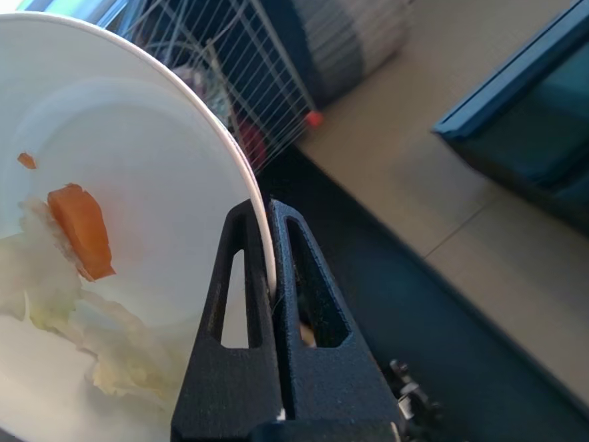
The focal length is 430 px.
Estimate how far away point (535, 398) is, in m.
0.621
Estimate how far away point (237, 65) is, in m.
0.994
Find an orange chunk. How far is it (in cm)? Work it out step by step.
Position in the image: (81, 230)
Edges: (63, 187), (108, 275)
Apparent span = sqrt((108 - 63)^2 + (275 - 187)^2) = 99 px
True span ≈ 3.7 cm
Depth = focal length * true span / apparent span = 430 * 3.7 / 99 = 16.1 cm
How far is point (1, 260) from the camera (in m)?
0.153
